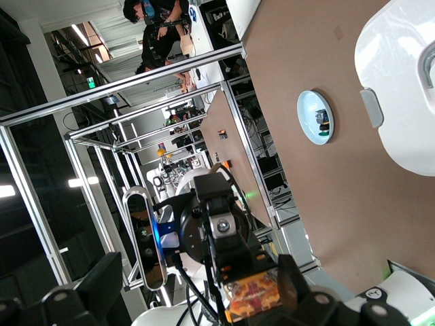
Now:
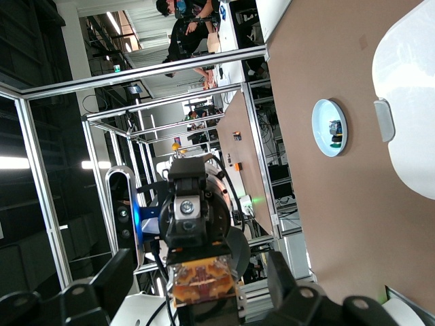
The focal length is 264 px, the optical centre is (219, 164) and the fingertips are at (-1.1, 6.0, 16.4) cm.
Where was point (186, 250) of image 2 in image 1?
[235, 267]
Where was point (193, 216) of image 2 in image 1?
[230, 233]
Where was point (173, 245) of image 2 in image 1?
[222, 264]
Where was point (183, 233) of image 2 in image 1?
[225, 251]
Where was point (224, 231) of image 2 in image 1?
[245, 237]
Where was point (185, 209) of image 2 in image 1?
[222, 227]
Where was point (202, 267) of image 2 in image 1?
[254, 281]
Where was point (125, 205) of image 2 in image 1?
[144, 225]
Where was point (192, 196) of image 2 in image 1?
[225, 214]
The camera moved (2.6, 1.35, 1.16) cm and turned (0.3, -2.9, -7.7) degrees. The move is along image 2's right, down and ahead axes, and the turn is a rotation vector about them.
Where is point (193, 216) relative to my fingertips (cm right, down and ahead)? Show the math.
Same point in image 1: (230, 233)
Lens distortion: small
With the camera's turn undone = (230, 233) rotated by (-0.3, 2.9, 7.7) degrees = (234, 236)
Parallax in x = 234 - 193 = 41 px
Pixels from centre = 234 - 219 = 15 px
Depth = (focal length · move right - pixels from centre · move ahead) / parallax = (264 · 2.6 - 15 · 1.16) / 41 = (686.4 - 17.4) / 41 = 669 / 41 = 16.3 cm
Right of the camera = (x - centre x) · depth / focal length = (193 - 219) · 16.3 / 264 = -1.6 cm
Down from the camera = (y - centre y) · depth / focal length = (216 - 164) · 16.3 / 264 = 3.2 cm
Offset = (right, down, depth) - fingertips = (-1.6, 3.2, 16.3) - (-1.1, 6.0, 16.4) = (-0.5, -2.8, -0.1) cm
Would the fingertips close on that exact spot? no
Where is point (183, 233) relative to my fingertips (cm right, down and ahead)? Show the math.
Same point in image 1: (225, 251)
Lens distortion: small
With the camera's turn undone = (225, 251) rotated by (-0.3, 2.9, 7.7) degrees = (227, 254)
Parallax in x = 227 - 183 = 44 px
Pixels from centre = 227 - 219 = 8 px
Depth = (focal length · move right - pixels from centre · move ahead) / parallax = (264 · 2.6 - 8 · 1.16) / 44 = (686.4 - 9.28) / 44 = 677.12 / 44 = 15.4 cm
Right of the camera = (x - centre x) · depth / focal length = (183 - 219) · 15.4 / 264 = -2.1 cm
Down from the camera = (y - centre y) · depth / focal length = (233 - 164) · 15.4 / 264 = 4.0 cm
Offset = (right, down, depth) - fingertips = (-2.1, 4.0, 15.4) - (-1.1, 6.0, 16.4) = (-1.0, -2.0, -1.0) cm
Would the fingertips close on that exact spot? no
